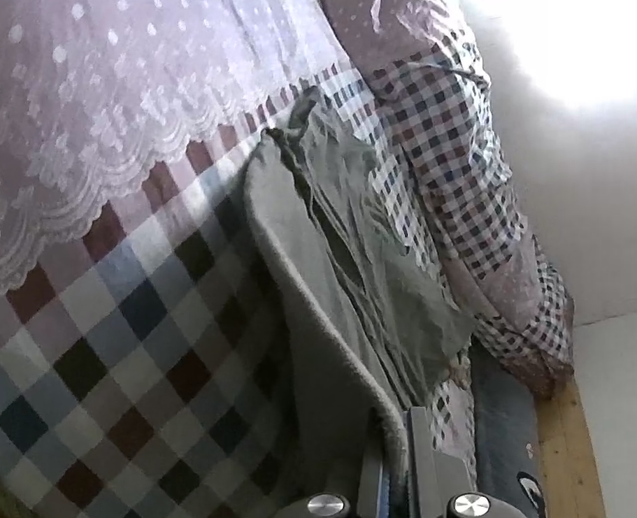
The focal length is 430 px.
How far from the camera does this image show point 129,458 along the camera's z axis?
0.22m

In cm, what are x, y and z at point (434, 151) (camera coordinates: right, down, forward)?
(26.7, -26.1, 97.7)

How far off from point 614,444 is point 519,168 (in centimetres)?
110.9

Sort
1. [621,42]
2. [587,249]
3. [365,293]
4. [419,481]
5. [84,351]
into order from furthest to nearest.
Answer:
[587,249] > [621,42] > [365,293] > [84,351] > [419,481]

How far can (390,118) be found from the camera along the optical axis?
93.2 cm

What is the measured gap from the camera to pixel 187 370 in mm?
242

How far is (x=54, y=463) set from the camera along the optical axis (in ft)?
0.61

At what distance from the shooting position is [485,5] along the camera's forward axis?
1188 millimetres

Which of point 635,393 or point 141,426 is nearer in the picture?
point 141,426

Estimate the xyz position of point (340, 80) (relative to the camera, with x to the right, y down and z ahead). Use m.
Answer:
(0.027, -0.305, 0.693)

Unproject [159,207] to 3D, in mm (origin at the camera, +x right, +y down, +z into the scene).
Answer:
(-93, -31, 239)

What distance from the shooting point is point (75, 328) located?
0.20 metres

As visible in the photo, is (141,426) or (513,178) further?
(513,178)

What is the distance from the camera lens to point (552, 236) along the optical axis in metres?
1.56

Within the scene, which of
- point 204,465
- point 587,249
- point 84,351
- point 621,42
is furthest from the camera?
point 587,249

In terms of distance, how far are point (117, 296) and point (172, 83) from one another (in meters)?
0.14

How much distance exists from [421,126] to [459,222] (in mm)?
281

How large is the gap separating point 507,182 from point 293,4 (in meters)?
0.84

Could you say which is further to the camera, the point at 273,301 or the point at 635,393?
the point at 635,393

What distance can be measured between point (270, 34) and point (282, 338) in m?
0.38

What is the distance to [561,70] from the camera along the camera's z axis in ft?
4.04

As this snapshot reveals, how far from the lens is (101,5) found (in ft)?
0.66

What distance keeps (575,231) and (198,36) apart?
1661mm
